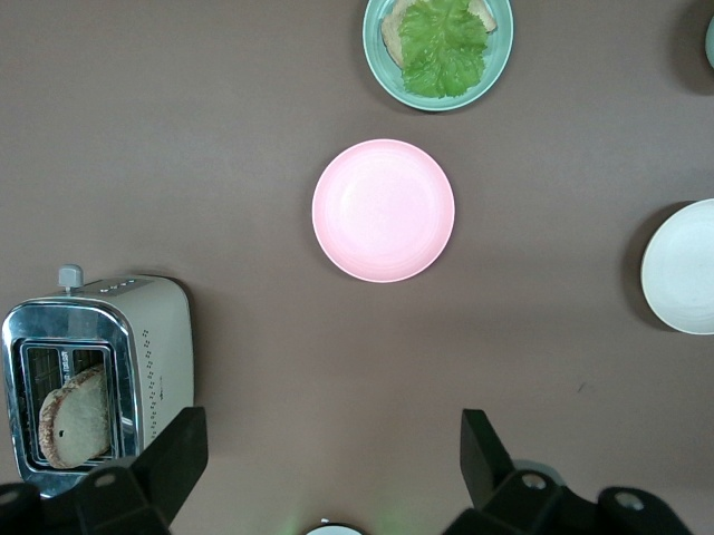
The width across the pink plate @ <383, 201> works out to 197mm.
The distance of the blue plate @ <387, 73> from the toaster @ <127, 323> is about 447mm.
